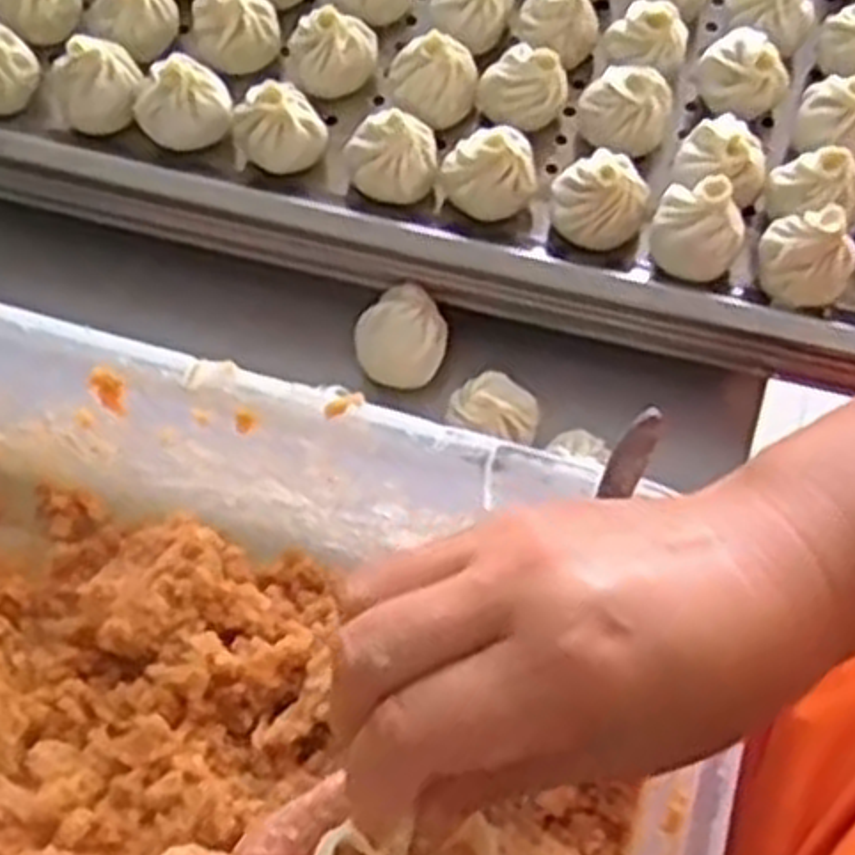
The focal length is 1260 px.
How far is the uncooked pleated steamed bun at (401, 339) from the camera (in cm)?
54.1
